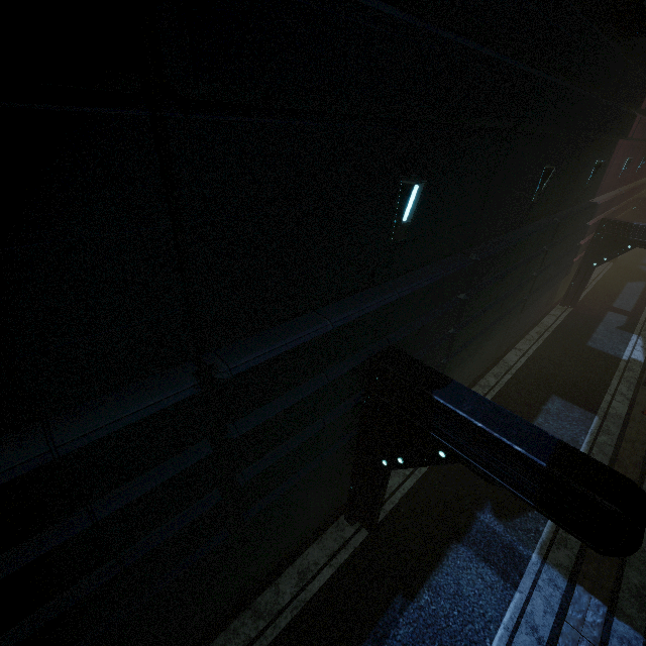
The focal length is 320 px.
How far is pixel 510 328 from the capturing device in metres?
13.1

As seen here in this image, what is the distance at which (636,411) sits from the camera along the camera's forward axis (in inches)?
454

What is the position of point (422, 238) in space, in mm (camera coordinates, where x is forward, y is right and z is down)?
(5355, 1648, -1397)

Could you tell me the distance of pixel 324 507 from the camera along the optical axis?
7.35m

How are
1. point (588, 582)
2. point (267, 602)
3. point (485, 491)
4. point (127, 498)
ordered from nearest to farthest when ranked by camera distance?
point (127, 498) → point (267, 602) → point (588, 582) → point (485, 491)

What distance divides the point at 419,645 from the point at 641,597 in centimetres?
502

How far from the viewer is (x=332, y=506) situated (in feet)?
25.2

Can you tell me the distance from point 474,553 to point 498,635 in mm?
1393

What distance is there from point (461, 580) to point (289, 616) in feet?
12.1

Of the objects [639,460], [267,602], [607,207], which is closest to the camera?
[267,602]

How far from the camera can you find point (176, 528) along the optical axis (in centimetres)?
385

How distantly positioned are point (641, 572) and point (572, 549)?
134 cm

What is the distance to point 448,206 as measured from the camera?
18.1 feet

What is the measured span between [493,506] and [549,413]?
4.83m

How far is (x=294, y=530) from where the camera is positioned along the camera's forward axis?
673 centimetres

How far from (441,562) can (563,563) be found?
281cm

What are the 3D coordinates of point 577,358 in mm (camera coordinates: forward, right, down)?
(14164, 11176, 1571)

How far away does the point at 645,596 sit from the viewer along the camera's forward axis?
686 centimetres

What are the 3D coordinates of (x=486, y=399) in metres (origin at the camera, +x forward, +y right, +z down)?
(4.59, 2.32, 1.08)

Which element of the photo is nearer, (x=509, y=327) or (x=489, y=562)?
(x=489, y=562)

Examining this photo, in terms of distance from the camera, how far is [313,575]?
6.86 meters

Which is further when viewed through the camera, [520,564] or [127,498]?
[520,564]

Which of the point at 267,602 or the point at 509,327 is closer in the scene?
the point at 267,602
